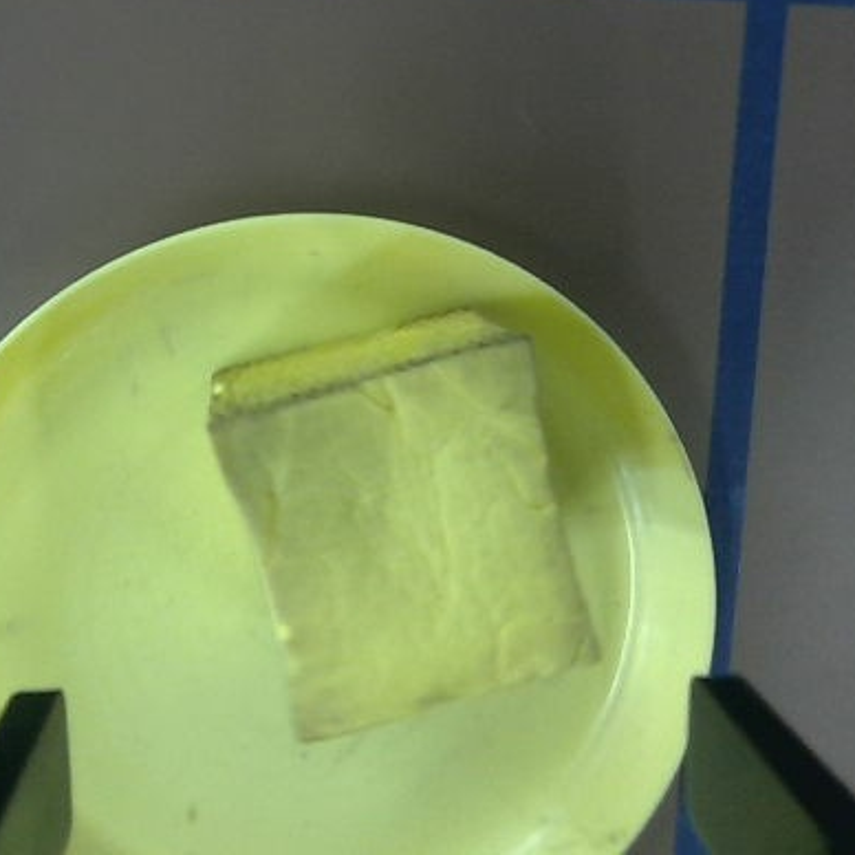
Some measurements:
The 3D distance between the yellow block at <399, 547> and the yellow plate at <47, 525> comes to 83 mm.
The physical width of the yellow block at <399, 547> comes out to 60 mm.
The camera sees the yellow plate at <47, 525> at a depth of 233 mm.
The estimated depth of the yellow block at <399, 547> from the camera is 203 mm.
